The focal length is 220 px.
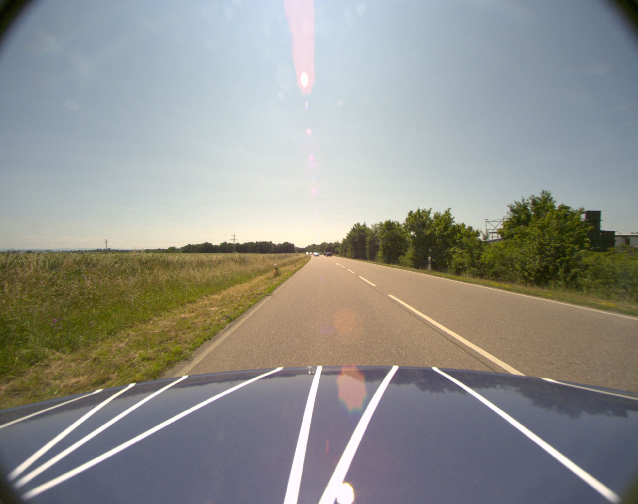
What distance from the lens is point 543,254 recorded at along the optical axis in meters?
9.37

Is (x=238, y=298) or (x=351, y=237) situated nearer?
(x=238, y=298)

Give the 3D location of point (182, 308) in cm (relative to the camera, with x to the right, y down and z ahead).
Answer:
(-420, 165, 684)

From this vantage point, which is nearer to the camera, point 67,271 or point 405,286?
point 67,271

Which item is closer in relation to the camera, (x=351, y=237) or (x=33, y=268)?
(x=33, y=268)

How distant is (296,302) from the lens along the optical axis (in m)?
7.68

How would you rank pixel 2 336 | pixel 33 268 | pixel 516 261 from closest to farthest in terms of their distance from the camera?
1. pixel 2 336
2. pixel 33 268
3. pixel 516 261

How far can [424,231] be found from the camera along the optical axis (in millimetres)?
18682

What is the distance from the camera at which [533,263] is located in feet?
30.7

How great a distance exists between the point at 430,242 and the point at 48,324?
1992 cm

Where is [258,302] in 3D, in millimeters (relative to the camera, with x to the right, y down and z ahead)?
(-2062, 1622, 7517)

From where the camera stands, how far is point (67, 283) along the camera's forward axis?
261 inches

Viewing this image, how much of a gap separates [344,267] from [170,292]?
1727cm

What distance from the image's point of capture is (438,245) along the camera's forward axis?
2103cm

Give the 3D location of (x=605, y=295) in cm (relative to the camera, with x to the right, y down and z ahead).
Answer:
(925, 134, 728)

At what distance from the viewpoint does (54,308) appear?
5033mm

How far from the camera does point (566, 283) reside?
8.36 metres

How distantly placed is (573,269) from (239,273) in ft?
50.5

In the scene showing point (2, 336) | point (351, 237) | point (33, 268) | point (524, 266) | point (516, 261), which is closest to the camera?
point (2, 336)

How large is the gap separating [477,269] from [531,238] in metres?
2.93

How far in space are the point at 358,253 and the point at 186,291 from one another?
43.3 meters

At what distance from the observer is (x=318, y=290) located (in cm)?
982

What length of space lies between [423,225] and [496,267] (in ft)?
27.5
